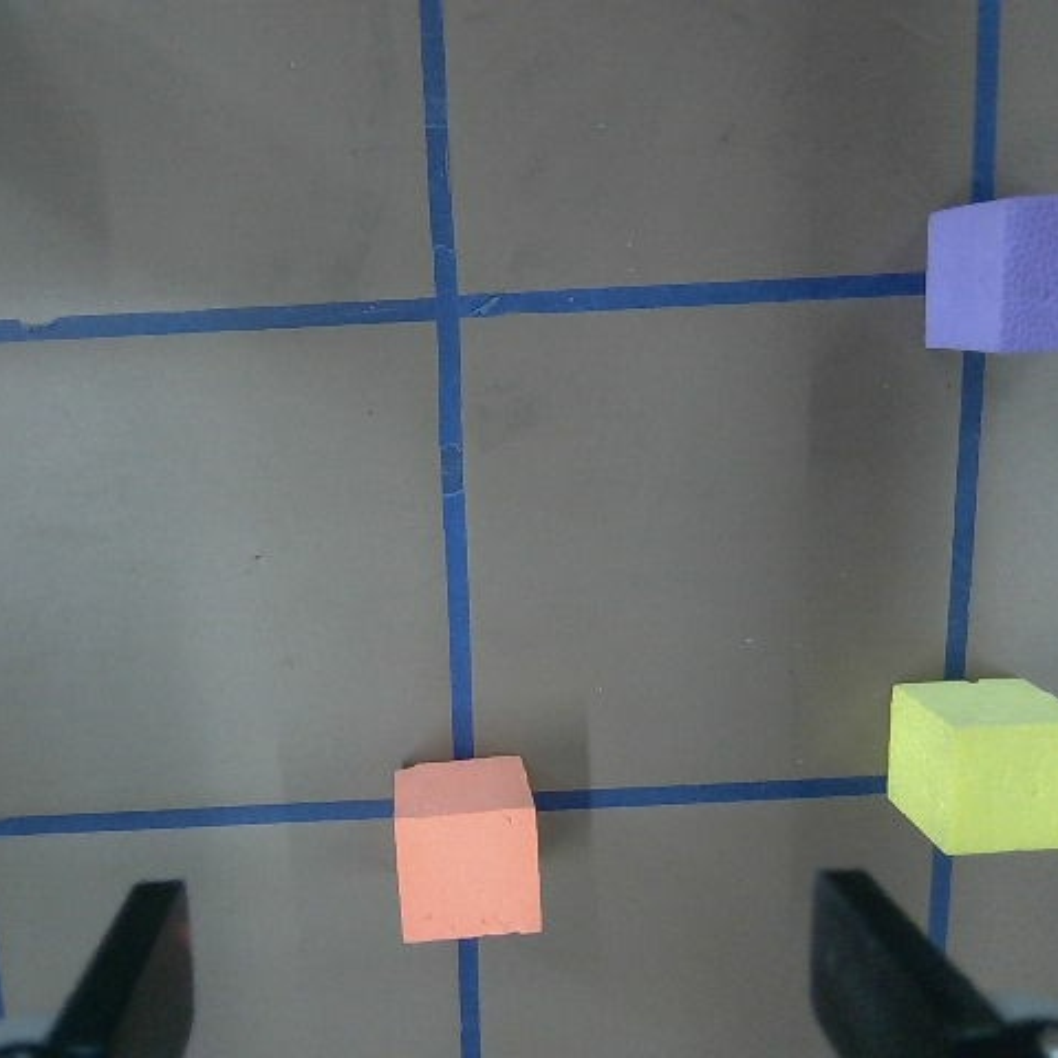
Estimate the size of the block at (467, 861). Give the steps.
True size ≈ 7.6 cm
Edges: (460, 761), (473, 935)
Size in the image = sqrt((473 - 460)^2 + (935 - 761)^2) = 174 px
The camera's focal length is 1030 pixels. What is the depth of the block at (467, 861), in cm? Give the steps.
Distance from the camera = focal length * true size / size in the image = 1030 * 7.6 / 174 = 45.0 cm
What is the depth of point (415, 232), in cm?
44.3
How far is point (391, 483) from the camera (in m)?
0.465
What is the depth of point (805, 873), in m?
0.502
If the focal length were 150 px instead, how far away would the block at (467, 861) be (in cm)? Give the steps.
Distance from the camera = focal length * true size / size in the image = 150 * 7.6 / 174 = 6.6 cm
